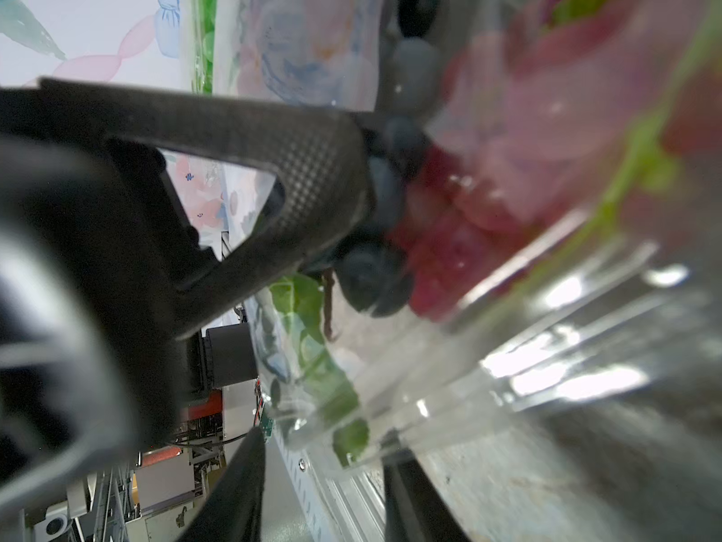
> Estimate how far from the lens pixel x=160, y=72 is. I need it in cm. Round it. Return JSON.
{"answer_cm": 48}
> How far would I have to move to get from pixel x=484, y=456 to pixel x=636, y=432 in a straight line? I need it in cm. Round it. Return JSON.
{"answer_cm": 5}
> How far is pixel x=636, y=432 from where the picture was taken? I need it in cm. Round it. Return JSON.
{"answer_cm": 8}
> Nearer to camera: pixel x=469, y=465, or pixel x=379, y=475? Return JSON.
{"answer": "pixel x=469, y=465"}
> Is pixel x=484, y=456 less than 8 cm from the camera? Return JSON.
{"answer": false}
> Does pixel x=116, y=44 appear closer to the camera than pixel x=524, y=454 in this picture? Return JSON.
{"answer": false}
